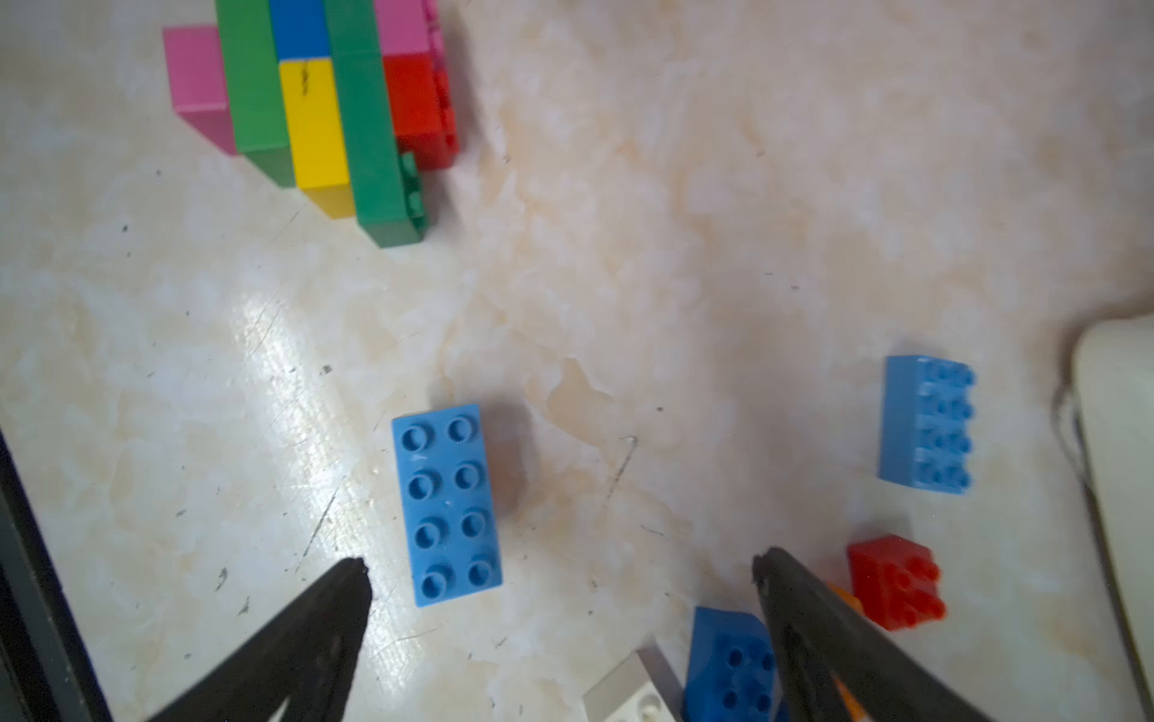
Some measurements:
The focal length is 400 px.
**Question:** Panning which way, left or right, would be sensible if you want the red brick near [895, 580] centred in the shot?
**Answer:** Right

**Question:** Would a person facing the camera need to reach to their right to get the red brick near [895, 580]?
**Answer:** No

